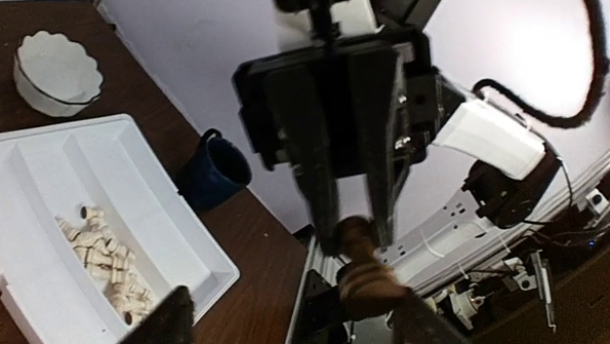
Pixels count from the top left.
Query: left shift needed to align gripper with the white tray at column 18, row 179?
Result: yes
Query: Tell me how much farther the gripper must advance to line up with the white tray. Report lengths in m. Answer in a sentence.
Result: Moving straight along its axis, the tool tip reaches the level of the white tray after 0.173 metres.
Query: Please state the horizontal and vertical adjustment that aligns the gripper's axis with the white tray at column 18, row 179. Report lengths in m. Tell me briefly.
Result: Shift 0.294 metres to the left and 0.082 metres down.
